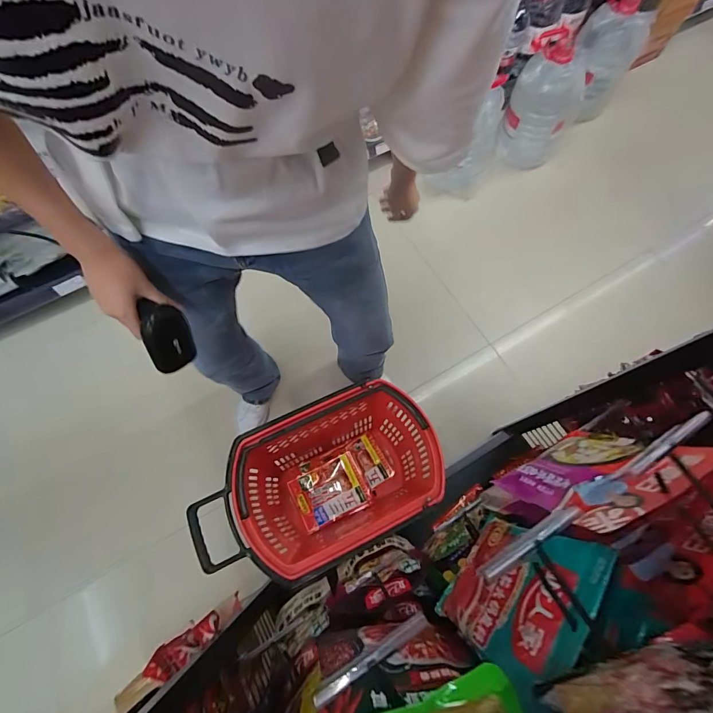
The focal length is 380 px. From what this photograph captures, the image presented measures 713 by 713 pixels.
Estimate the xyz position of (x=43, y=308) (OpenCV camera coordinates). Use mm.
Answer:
(-1054, -163, 1279)

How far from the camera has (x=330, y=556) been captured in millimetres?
827

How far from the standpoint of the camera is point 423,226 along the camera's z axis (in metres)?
1.64

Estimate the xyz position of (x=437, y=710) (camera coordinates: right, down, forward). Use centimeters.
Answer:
(5.6, 24.8, 26.6)

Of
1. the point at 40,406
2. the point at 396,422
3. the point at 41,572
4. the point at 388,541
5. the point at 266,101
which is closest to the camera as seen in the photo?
the point at 266,101

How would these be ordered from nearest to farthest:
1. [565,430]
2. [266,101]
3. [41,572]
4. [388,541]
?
[266,101] → [388,541] → [565,430] → [41,572]

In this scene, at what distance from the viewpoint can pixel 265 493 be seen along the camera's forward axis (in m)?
1.01

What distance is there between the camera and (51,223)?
42.7 cm

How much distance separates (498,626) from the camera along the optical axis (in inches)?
16.35

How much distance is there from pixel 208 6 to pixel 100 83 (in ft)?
0.32

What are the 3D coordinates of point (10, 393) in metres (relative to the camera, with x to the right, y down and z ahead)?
(-1.099, 0.117, 1.208)

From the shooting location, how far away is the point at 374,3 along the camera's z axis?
22.4 cm

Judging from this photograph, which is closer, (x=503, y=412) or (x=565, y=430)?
(x=565, y=430)

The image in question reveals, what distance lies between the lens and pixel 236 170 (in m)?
0.39

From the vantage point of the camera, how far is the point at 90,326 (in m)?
1.37

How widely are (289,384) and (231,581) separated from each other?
2.050ft

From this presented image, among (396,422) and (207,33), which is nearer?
(207,33)

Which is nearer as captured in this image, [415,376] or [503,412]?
[503,412]

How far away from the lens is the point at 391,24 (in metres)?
0.24

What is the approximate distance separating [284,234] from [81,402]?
1265 mm

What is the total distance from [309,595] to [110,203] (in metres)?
0.78

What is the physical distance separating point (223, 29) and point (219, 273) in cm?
40.5

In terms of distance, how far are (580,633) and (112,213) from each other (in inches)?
25.43
